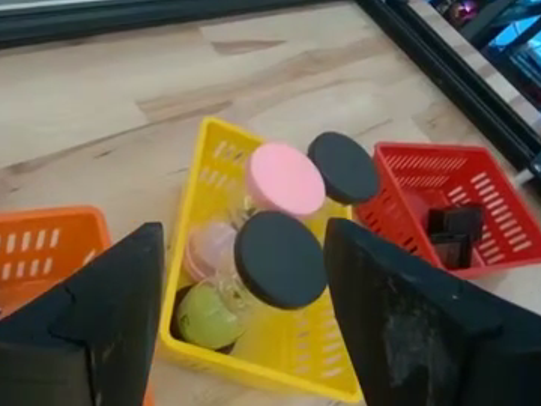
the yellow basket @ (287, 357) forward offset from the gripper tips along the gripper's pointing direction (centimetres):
14.3
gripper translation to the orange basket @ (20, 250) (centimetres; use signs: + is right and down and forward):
(-10.3, +7.0, +11.5)
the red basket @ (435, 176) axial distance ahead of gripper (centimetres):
32.8
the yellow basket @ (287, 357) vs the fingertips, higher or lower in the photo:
lower
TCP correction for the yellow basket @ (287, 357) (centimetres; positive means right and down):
(+4.0, +16.2)
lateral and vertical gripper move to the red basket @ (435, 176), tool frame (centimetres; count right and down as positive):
(+20.4, +11.7)
